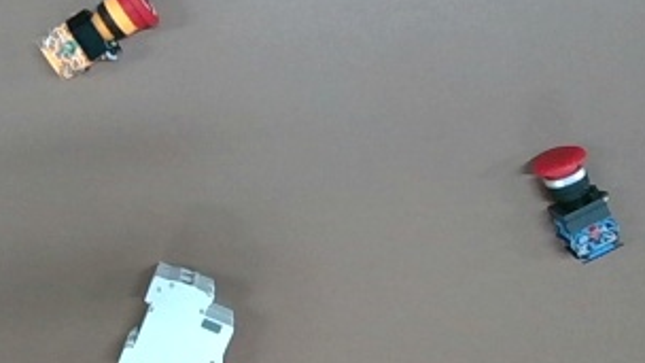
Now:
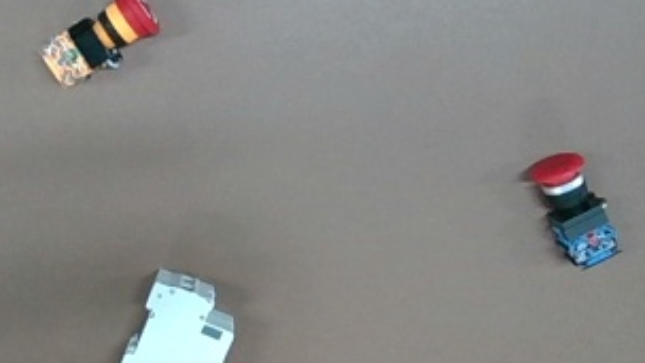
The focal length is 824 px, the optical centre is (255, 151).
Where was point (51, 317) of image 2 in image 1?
[50, 311]
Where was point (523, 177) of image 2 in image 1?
[524, 170]
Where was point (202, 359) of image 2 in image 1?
[202, 353]
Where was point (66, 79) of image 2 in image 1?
[65, 71]
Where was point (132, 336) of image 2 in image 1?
[131, 330]
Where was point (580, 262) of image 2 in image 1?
[581, 255]
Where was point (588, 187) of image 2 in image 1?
[590, 180]
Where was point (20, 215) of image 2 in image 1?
[18, 208]
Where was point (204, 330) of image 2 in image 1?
[204, 323]
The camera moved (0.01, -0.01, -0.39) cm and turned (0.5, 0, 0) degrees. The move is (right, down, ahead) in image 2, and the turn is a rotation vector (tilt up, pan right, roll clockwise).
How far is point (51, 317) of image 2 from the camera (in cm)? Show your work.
In image 1: (50, 311)
Lens distortion: small
Without the rotation = (50, 311) rotated by (-0.5, 0, 0) degrees = (50, 318)
Shift in x = 50 - 51 = -1 px, too small to triangulate
Depth by eye ~ 60.8 cm
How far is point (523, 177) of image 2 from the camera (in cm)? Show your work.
In image 1: (524, 170)
Lens distortion: small
Without the rotation = (524, 170) rotated by (-0.5, 0, 0) degrees = (524, 177)
Shift in x = 524 - 523 = 1 px, too small to triangulate
Depth by eye ~ 60.0 cm
